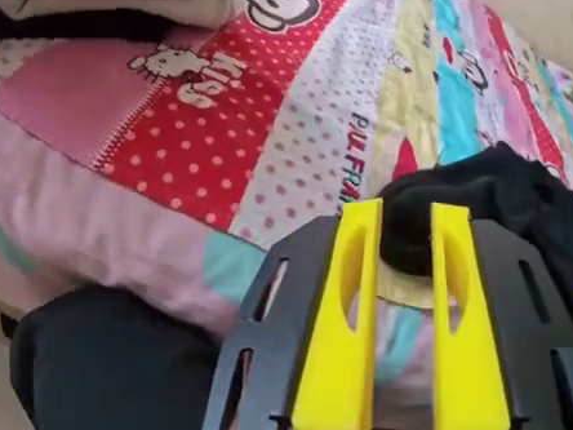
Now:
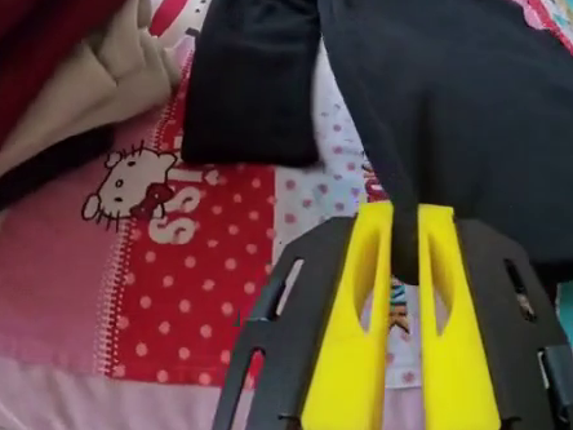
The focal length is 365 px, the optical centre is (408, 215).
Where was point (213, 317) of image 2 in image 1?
[204, 161]
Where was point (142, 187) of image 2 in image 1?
[181, 69]
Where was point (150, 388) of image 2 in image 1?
[125, 192]
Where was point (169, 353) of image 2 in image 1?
[156, 172]
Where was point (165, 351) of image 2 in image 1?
[153, 170]
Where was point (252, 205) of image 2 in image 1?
[259, 109]
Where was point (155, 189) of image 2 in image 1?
[190, 73]
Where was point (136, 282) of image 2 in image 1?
[153, 116]
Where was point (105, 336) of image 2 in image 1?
[110, 139]
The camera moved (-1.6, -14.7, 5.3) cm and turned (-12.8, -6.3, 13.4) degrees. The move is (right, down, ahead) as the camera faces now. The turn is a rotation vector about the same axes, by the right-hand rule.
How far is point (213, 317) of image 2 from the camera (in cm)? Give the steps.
Match in image 1: (204, 161)
Lens distortion: too large to triangulate
Estimated depth ≈ 24.0 cm
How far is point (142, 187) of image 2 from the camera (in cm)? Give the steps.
Match in image 1: (181, 69)
Lens distortion: too large to triangulate
Estimated depth ≈ 26.6 cm
